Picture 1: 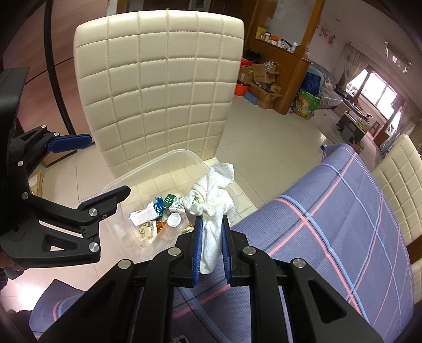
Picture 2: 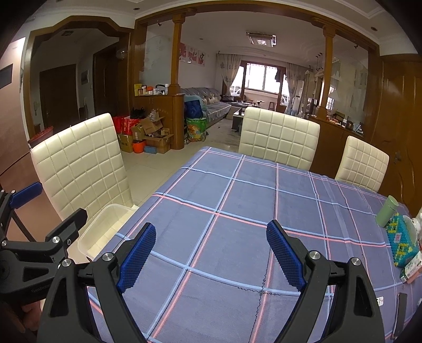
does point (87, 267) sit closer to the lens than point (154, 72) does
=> Yep.
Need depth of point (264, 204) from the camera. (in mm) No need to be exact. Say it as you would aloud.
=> Four hundred forty millimetres.
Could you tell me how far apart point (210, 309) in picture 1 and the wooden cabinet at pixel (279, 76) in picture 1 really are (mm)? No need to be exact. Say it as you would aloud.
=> Two thousand two hundred eighty-six millimetres.
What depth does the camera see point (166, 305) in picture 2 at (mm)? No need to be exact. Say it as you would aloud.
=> Two hundred three millimetres.
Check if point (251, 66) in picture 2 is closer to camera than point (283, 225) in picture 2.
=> Nope.
